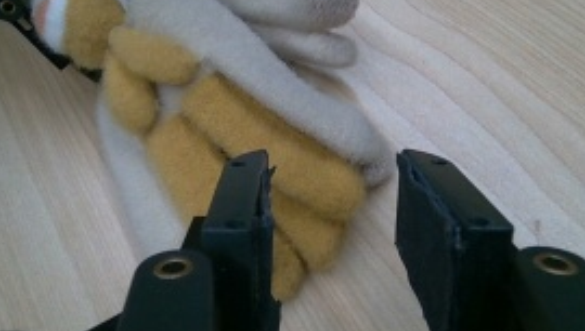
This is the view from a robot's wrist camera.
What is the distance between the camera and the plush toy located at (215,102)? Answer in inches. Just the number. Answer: 6.2
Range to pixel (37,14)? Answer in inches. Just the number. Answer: 6.3
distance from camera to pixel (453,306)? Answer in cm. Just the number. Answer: 7.3
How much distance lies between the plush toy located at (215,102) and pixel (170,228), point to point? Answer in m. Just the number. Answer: 0.049
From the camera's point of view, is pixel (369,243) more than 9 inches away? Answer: nope
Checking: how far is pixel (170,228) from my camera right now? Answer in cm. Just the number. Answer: 16.9
